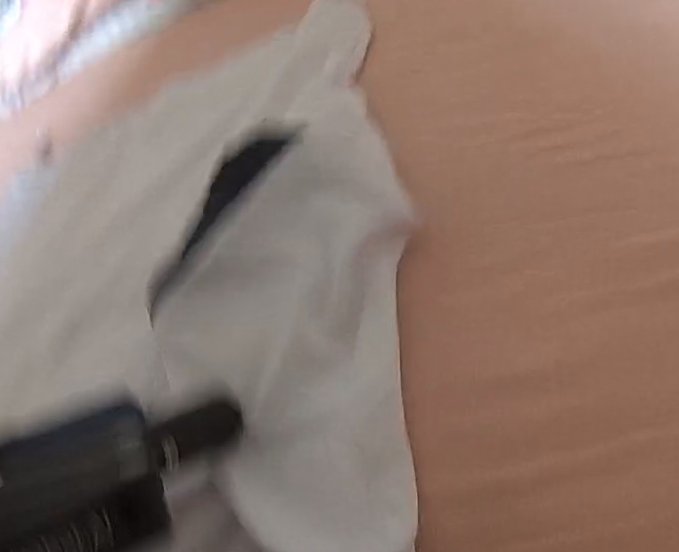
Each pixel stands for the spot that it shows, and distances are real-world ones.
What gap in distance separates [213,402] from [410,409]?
0.06 m

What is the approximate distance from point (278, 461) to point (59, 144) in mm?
463

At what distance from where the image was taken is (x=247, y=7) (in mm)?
551

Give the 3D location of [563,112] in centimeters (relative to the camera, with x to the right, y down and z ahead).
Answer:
(10.1, -8.2, 23.8)

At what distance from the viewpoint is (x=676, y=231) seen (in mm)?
173

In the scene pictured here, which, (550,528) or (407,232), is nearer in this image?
(550,528)

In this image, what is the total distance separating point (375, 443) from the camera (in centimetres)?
15.6

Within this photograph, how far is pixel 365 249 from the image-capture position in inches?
8.13

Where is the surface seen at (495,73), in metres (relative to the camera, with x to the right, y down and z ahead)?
(0.081, -0.114, 0.279)

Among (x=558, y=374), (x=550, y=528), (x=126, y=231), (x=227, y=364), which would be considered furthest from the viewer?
(x=126, y=231)

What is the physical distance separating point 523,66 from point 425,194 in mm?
115

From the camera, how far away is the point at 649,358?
14.6 centimetres

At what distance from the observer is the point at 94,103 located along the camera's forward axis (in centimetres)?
53.0

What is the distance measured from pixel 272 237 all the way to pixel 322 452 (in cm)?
9.6

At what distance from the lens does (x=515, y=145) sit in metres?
0.23

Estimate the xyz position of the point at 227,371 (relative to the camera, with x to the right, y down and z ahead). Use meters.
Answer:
(-0.039, 0.032, 0.186)

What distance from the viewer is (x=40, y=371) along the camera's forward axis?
0.26 meters

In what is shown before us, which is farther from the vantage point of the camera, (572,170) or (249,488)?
(572,170)

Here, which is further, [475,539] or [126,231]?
[126,231]

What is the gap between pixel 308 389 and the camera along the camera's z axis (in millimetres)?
173

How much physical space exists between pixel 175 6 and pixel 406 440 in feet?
2.54

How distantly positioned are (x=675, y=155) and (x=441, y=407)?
0.489 ft

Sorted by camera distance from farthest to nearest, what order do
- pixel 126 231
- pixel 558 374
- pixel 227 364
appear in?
pixel 126 231 > pixel 227 364 > pixel 558 374
